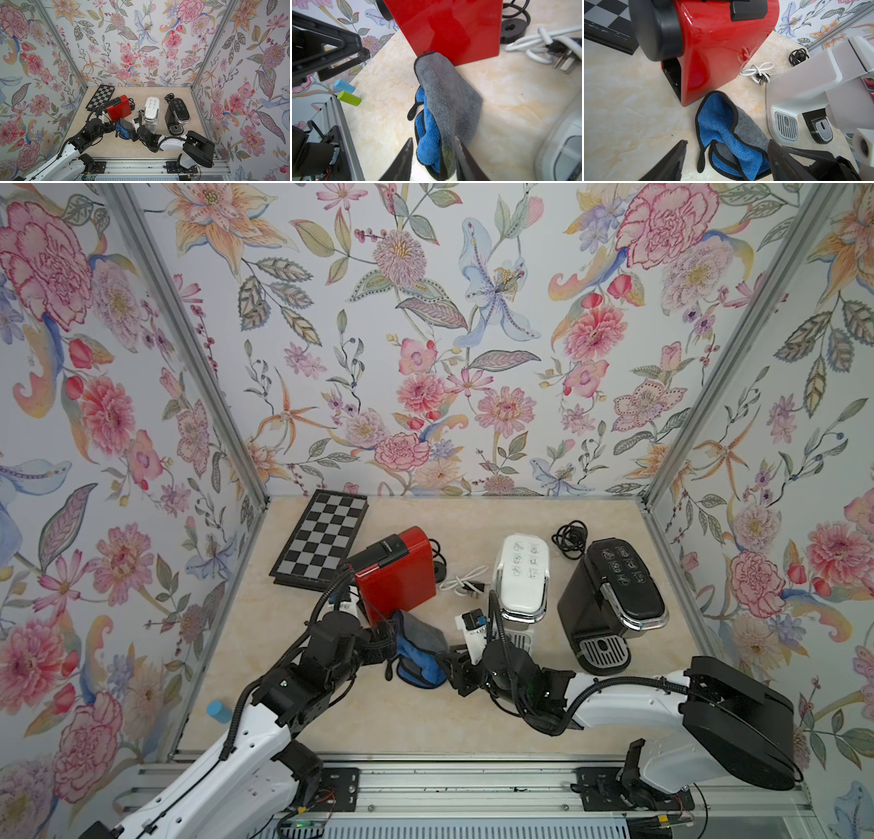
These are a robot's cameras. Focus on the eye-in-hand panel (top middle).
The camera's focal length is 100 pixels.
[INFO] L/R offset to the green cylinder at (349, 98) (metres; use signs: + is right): -0.278
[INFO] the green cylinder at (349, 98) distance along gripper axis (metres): 0.215
